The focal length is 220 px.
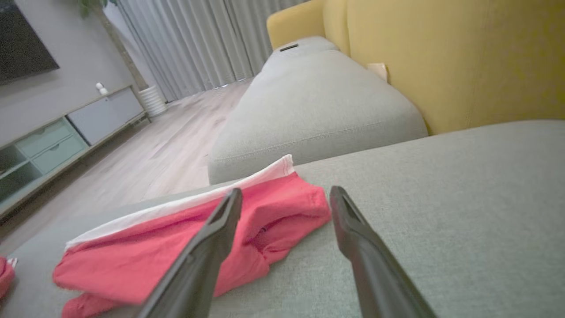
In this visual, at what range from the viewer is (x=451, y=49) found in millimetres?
390

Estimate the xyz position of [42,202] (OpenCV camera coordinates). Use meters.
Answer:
(-1.913, 0.200, 1.645)

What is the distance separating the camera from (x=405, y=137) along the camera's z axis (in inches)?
19.07

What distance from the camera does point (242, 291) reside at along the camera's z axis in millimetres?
192

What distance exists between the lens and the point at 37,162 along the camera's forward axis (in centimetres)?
156.2

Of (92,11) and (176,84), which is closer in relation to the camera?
(92,11)

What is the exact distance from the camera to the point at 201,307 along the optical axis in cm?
6.3

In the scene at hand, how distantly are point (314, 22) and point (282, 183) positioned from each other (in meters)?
2.562

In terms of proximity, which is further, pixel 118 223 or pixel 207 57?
pixel 207 57

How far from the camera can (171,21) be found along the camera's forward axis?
305.7 cm

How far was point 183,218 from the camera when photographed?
25.8 cm

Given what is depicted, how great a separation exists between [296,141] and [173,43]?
3.724m

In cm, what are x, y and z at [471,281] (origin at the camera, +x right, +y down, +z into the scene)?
(13.6, 7.5, 15.2)

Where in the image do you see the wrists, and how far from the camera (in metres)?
[176,234], 0.237 metres

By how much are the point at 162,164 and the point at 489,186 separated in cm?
169.6

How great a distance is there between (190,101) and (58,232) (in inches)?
129.35

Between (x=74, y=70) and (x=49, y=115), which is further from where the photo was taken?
(x=74, y=70)

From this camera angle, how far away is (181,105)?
319.3 cm
